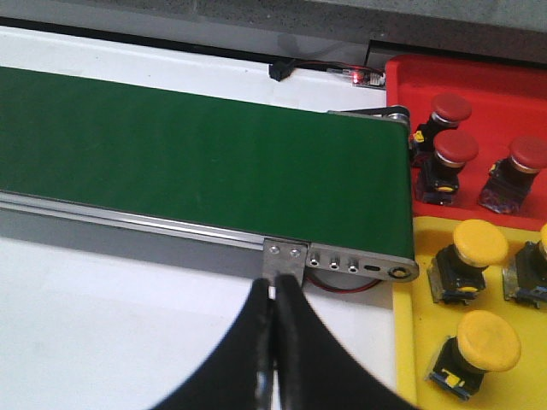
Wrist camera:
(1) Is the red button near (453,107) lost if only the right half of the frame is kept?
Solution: no
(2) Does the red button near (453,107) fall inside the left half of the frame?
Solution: no
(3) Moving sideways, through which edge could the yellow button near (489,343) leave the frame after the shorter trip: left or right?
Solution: right
